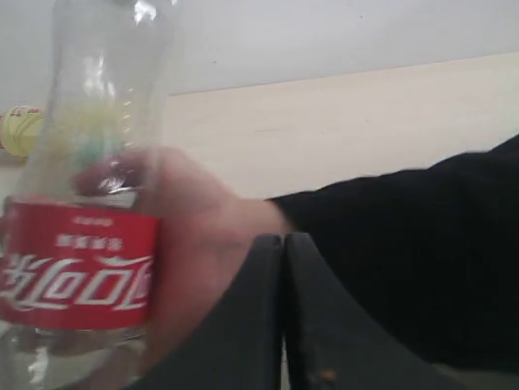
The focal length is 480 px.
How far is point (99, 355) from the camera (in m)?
0.147
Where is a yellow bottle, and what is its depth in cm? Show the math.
Position in the image: (11, 132)
Edges: (4, 149), (17, 106)
Span in pixels = sqrt((17 - 4)^2 + (149 - 106)^2) = 45 px
True span ≈ 5.2 cm
Depth = focal length * true span / span in pixels = 480 * 5.2 / 45 = 55.5 cm
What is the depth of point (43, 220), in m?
0.145
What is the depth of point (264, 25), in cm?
65.3
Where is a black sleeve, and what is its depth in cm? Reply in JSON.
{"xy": [465, 252], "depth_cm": 18.6}
